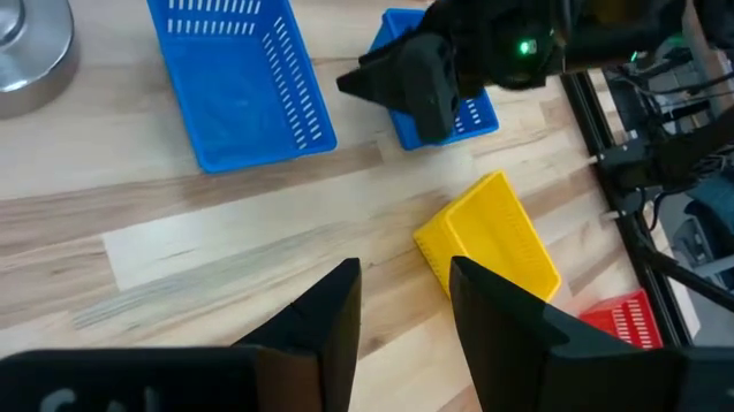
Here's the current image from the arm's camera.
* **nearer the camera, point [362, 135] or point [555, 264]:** Point [362, 135].
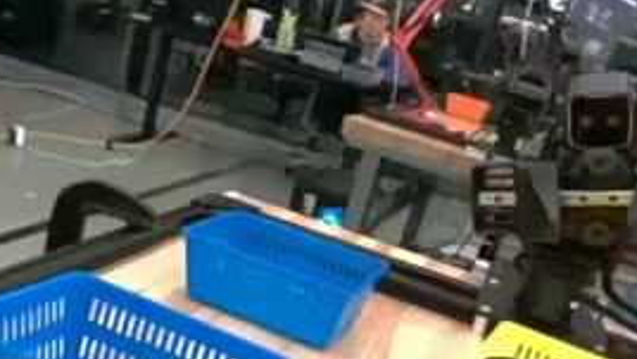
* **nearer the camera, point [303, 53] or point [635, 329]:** Point [635, 329].
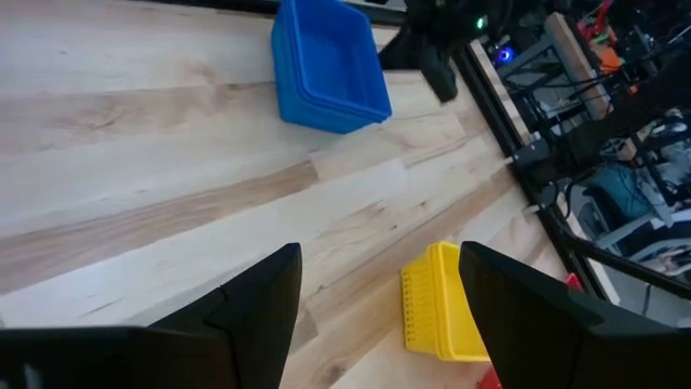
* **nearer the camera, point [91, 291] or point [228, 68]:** Point [91, 291].
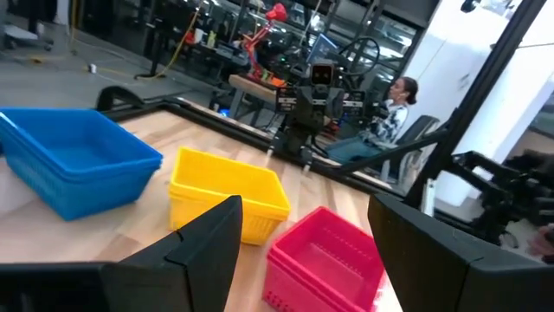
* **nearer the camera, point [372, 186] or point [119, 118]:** Point [119, 118].
